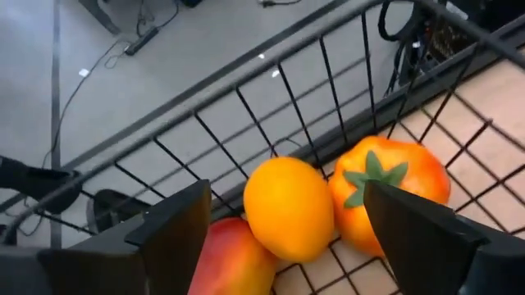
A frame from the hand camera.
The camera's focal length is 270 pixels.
[request] To get to the tomato at x=422, y=174 in this view, which way must the red-yellow fruit at x=234, y=258 slide, left or right?
[reply] right
[request] In this gripper-camera shot, is the orange citrus positioned more than 2 centimetres from the fingertips, measured point to point? Answer yes or no.
[reply] yes
[request] in the picture, is the orange citrus down or up relative to the red-yellow fruit at x=234, y=258?
[reply] up
[request] Which way in the image, up or down, should the robot move the tomato at x=422, y=174 to put it at the red-yellow fruit at x=234, y=258?
[reply] down
